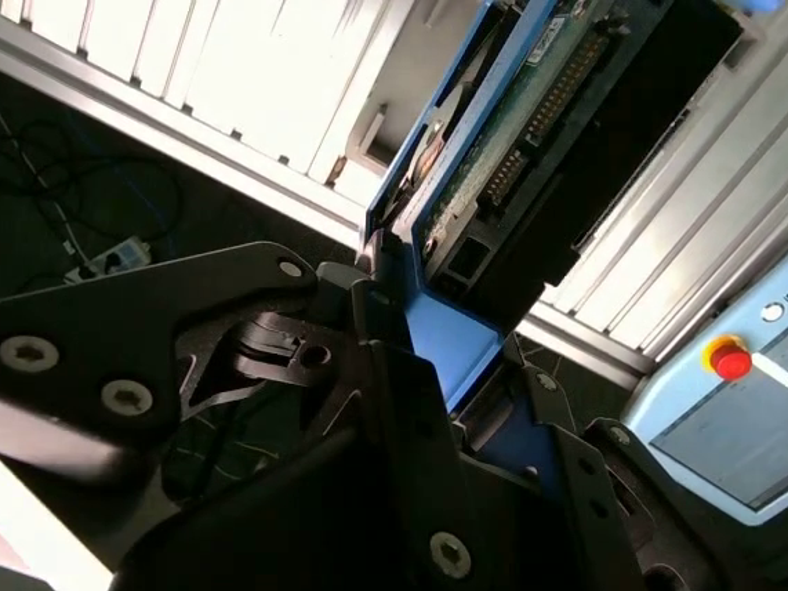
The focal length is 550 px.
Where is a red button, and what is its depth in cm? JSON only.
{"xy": [729, 359], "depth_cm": 44.5}
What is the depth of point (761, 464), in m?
0.53
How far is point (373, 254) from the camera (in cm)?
15.2
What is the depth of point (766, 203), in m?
0.44
